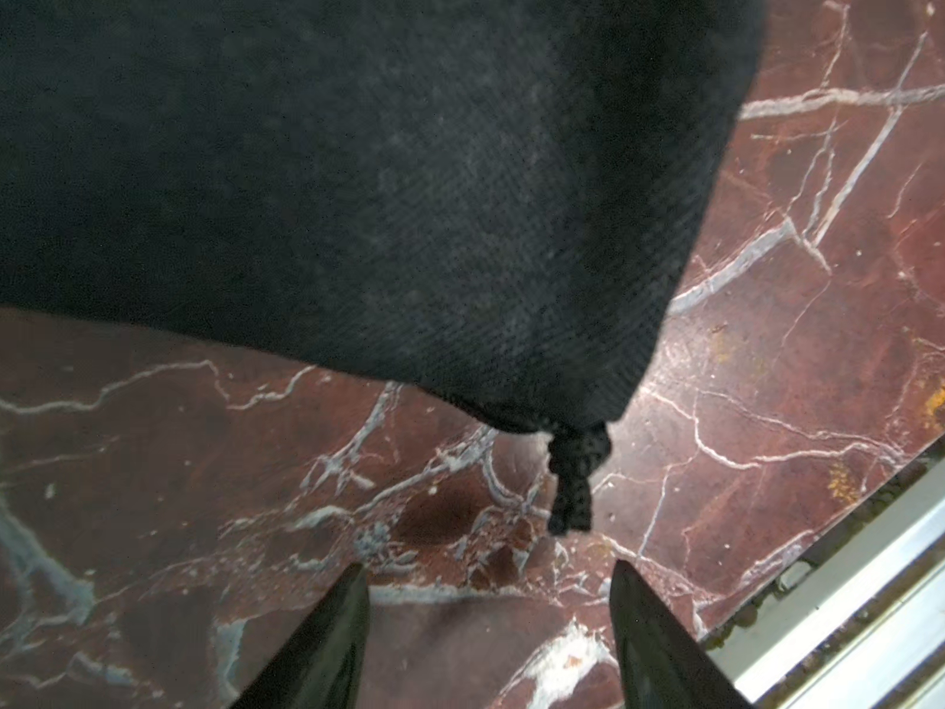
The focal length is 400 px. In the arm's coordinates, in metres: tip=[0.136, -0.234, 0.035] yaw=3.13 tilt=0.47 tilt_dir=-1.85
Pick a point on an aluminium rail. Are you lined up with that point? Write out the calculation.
Aluminium rail: pixel (933, 552)
Where the gripper would land: (477, 526)
Error right in the picture ≈ 0.162 m
Error up in the picture ≈ -0.017 m
Picture right, in the arm's axes = (cos(yaw), sin(yaw)) = (cos(3.13), sin(3.13)) = (-1.000, 0.012)
Picture up, in the arm's axes = (-sin(yaw), cos(yaw)) = (-0.012, -1.000)
Move = error right · picture right + error up · picture up = 0.162 · (-1.000, 0.012) + (-0.017) · (-0.012, -1.000) = (-0.162, 0.019) m
Target = tip + move = (0.136, -0.234) + (-0.162, 0.019) = (-0.026, -0.215) m
Length of the move = √((-0.162)² + 0.019²) = 0.163 m
Lined up (within 0.02 m)? 0.163 ≥ 0.02, so no
